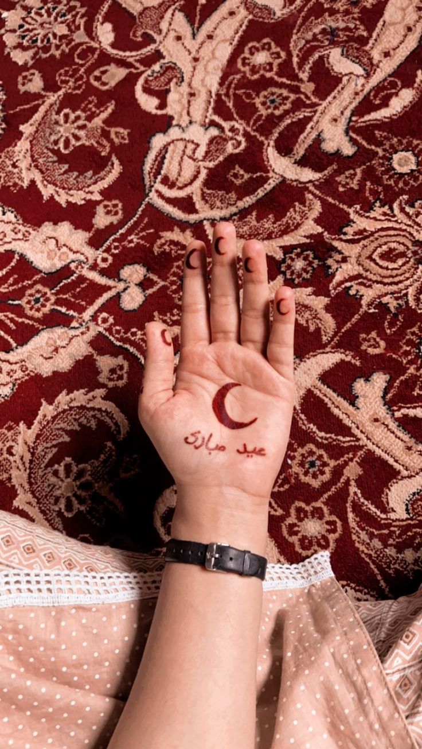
### What would you say the width of the wristwatch at (217,557) is? Reply in plain English.
It measures about 0.019 m.

### What depth does the camera see the wristwatch at (217,557) at? Reply in plain English.
Estimated at 0.517 m.

